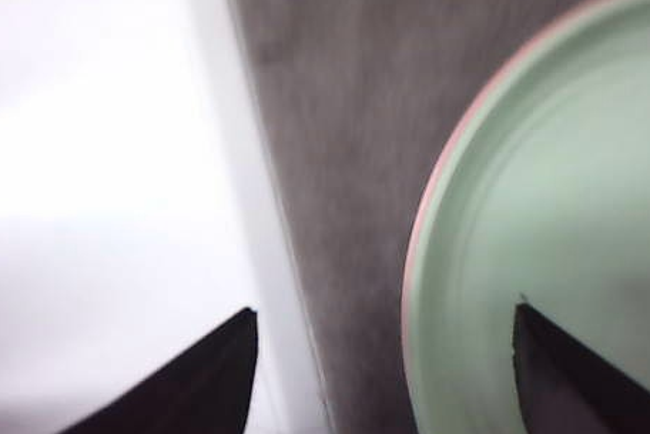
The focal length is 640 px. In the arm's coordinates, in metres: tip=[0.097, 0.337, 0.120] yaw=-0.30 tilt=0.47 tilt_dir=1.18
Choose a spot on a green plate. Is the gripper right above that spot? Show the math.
Green plate: at (632, 182)
Spot straight below the gripper: (371, 288)
Gap right in the image ≈ 0.089 m
Gap up in the image ≈ 0.038 m
Image right, in the arm's axes = (cos(yaw), sin(yaw)) = (cos(-0.30), sin(-0.30)) = (0.955, -0.296)
Image up, in the arm's axes = (-sin(yaw), cos(yaw)) = (0.296, 0.955)
Move = gap right × image right + gap up × image up = 0.089 × (0.955, -0.296) + 0.038 × (0.296, 0.955) = (0.096, 0.010) m
New position = tip + move = (0.097, 0.337) + (0.096, 0.010) = (0.193, 0.347) m
Length of the move = √(0.096² + 0.010²) = 0.097 m
Lined up (within 0.02 m)? 0.097 ≥ 0.02, so no
